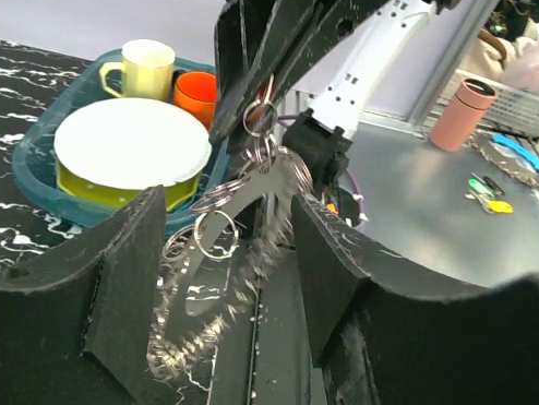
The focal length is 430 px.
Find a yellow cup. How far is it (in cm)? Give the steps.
Position in the image: (145, 67)
Edge pixels: (102, 65), (173, 72)
Size in the image = √((173 − 102)² + (72 − 65)²) = 71 px
Physical size ≈ 10.7 cm
Depth = focal length × physical size / size in the image = 430 × 10.7 / 71 = 64.8 cm
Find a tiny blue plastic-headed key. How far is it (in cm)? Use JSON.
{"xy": [498, 138], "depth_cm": 91.5}
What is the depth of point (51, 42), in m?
0.869
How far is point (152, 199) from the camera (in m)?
0.128
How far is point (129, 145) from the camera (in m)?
0.574
